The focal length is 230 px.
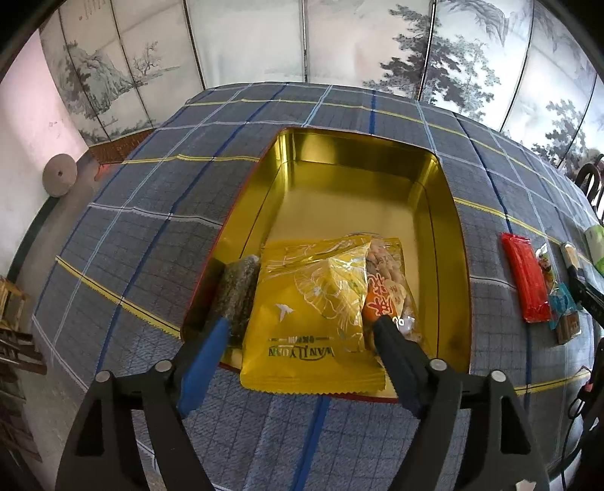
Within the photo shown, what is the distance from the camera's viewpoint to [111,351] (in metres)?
0.152

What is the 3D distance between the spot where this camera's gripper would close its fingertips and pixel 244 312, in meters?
0.034

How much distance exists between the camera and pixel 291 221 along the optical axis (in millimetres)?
222

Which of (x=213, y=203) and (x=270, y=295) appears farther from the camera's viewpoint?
(x=213, y=203)

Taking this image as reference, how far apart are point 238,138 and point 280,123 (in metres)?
0.073

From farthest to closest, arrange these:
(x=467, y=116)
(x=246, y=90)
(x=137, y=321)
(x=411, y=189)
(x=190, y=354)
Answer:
1. (x=467, y=116)
2. (x=246, y=90)
3. (x=411, y=189)
4. (x=137, y=321)
5. (x=190, y=354)

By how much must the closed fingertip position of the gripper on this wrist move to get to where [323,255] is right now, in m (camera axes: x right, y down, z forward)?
(0.014, -0.035, 0.009)

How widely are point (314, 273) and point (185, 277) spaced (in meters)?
0.131

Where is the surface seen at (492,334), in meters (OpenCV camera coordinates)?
(0.175, 0.071, 0.149)

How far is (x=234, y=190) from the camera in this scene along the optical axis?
0.247m

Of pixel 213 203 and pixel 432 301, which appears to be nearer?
pixel 432 301

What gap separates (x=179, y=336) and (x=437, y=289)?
0.223 metres

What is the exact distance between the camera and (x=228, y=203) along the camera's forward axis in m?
0.237

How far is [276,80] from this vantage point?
2.712 feet

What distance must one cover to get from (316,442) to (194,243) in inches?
7.96

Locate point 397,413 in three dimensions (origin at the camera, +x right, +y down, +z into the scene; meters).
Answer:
(0.070, 0.113, 0.130)

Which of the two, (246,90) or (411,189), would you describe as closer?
(411,189)

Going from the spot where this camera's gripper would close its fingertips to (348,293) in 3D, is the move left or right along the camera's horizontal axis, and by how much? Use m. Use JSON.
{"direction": "right", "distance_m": 0.025}

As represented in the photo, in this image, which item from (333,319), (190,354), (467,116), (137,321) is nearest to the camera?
(190,354)

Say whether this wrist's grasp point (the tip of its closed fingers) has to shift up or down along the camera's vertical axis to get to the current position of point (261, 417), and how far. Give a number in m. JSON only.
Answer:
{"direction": "down", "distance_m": 0.078}

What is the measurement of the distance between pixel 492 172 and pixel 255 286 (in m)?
0.405

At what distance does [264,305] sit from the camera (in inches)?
4.75

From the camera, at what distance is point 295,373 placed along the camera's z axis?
0.340 feet

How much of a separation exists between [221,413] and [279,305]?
10.1cm

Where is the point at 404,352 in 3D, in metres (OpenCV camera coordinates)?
(0.040, 0.037, 0.078)

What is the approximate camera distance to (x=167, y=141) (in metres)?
0.337

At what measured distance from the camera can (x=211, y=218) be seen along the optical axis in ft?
0.745
